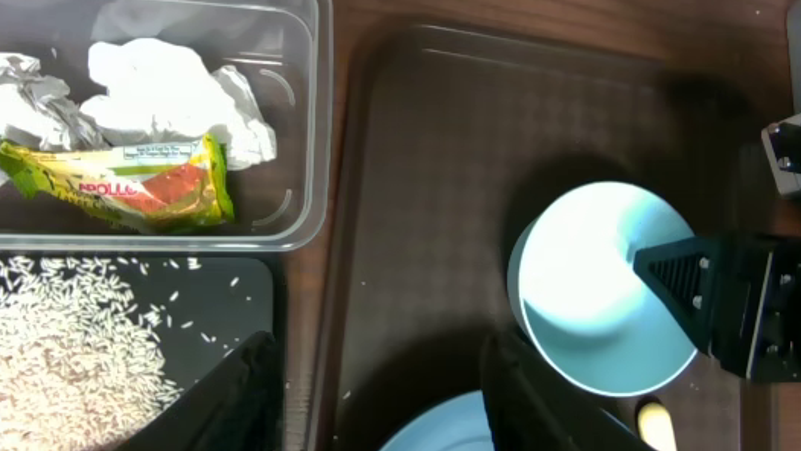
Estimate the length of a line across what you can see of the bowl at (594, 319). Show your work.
Physical size ≈ 12.4 cm
Edges: (598, 183), (604, 393)
Size in the image = √((604 − 598)² + (393 − 183)²) = 210 px
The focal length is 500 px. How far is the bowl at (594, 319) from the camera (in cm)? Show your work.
Depth = focal length × physical size ÷ size in the image = 500 × 12.4 ÷ 210 = 29.5 cm
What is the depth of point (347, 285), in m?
0.307
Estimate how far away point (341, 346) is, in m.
0.301
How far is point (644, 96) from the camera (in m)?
0.357
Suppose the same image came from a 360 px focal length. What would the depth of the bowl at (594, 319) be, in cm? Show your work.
Depth = focal length × physical size ÷ size in the image = 360 × 12.4 ÷ 210 = 21.3 cm
